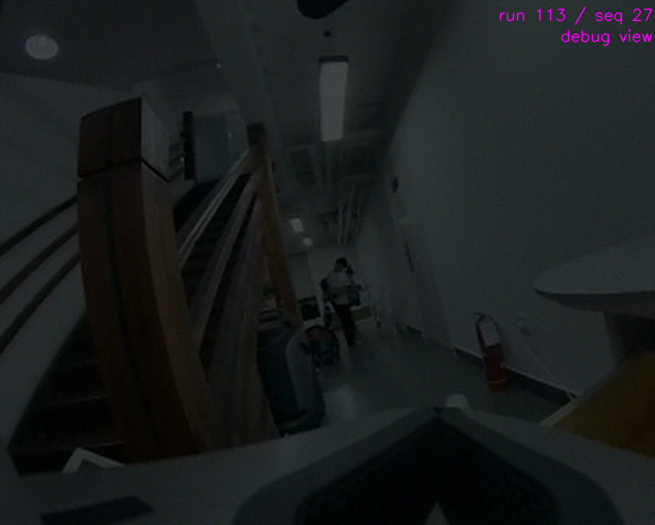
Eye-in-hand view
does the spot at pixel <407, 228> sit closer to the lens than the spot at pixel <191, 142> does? Yes
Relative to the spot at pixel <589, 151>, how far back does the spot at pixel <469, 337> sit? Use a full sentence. Compared with the spot at pixel <589, 151>, the spot at pixel <469, 337> is farther from the lens by 1.51 m.
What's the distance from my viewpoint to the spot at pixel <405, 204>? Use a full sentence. Relative to the camera, the spot at pixel <405, 204> sits at a depth of 3.15 m.
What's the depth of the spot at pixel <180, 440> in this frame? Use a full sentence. In this image, the depth of the spot at pixel <180, 440> is roughly 0.61 m.
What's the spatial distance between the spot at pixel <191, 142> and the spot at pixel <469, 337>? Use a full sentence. The vector from the spot at pixel <191, 142> to the spot at pixel <469, 337> has a length of 4.96 m.
